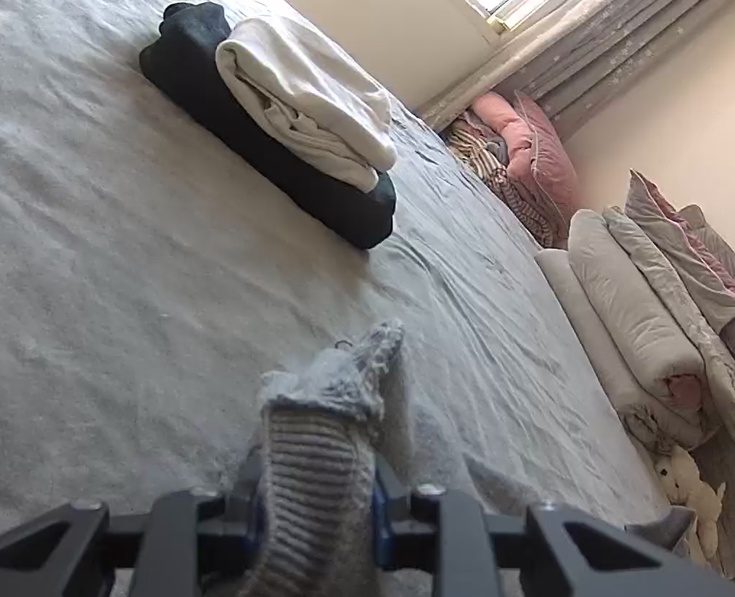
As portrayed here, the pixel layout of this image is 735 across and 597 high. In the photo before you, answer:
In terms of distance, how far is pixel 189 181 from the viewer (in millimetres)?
338

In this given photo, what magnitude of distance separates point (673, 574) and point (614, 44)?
2924mm

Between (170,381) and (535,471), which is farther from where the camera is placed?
(535,471)

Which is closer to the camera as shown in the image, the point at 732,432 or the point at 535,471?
the point at 535,471

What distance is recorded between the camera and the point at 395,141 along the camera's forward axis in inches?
40.97

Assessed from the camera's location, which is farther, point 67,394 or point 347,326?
point 347,326

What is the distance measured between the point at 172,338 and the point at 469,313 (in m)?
0.462

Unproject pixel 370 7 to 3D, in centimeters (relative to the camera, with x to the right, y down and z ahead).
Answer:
(4.1, -133.8, 224.0)

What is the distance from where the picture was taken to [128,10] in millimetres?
453

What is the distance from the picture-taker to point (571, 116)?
2.645 m

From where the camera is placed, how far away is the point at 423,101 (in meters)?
2.562

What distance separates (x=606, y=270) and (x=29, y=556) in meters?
1.469

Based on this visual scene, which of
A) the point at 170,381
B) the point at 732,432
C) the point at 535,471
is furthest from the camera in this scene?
the point at 732,432

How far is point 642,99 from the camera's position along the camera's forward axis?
8.132 feet

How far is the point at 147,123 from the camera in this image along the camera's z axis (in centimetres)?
34.2

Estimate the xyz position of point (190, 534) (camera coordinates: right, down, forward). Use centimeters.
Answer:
(-2.8, 3.8, 7.9)

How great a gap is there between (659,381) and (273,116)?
109.7cm

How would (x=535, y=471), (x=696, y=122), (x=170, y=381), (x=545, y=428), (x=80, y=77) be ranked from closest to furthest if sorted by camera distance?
(x=170, y=381)
(x=80, y=77)
(x=535, y=471)
(x=545, y=428)
(x=696, y=122)

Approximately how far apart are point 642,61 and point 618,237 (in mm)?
1676

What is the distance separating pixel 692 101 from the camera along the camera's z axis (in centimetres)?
222.9

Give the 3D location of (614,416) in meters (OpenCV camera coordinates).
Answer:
(0.555, 0.249, 1.097)

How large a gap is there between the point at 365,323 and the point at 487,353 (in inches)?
9.93

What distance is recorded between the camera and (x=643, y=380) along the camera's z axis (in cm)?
114.2
